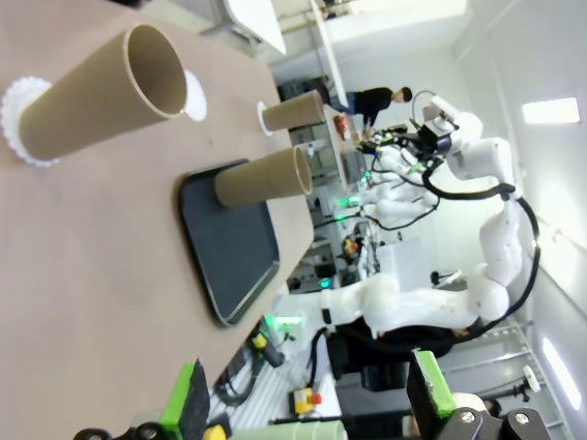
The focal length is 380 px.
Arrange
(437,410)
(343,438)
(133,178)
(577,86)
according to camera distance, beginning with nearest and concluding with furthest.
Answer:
(437,410) < (133,178) < (343,438) < (577,86)

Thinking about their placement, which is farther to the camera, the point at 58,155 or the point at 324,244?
the point at 324,244

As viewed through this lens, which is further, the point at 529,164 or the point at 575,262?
the point at 529,164

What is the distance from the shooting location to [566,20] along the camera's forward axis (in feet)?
6.657

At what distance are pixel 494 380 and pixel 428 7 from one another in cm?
443.1

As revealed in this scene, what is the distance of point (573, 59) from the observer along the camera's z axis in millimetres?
2161

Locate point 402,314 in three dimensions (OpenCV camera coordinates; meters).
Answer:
(0.314, 0.268, 1.031)

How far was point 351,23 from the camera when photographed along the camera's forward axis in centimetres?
373.6

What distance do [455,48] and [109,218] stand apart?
17.762ft

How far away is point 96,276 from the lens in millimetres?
363

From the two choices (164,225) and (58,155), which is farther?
(164,225)

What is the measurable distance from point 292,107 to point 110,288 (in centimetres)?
71.8

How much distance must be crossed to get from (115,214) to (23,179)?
133mm

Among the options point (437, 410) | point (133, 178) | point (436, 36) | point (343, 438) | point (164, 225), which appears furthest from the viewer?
point (436, 36)

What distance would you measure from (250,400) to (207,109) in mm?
717

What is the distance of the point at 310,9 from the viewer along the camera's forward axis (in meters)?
3.569

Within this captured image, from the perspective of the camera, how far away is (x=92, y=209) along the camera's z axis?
376 millimetres

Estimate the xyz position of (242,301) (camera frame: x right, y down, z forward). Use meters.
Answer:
(-0.093, 0.150, 0.677)

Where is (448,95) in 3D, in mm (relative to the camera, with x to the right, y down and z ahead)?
(2172, -1743, 4776)

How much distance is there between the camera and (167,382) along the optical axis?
1.407ft

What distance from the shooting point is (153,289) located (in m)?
0.452

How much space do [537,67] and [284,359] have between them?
338.0 centimetres

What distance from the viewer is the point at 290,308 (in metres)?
1.151
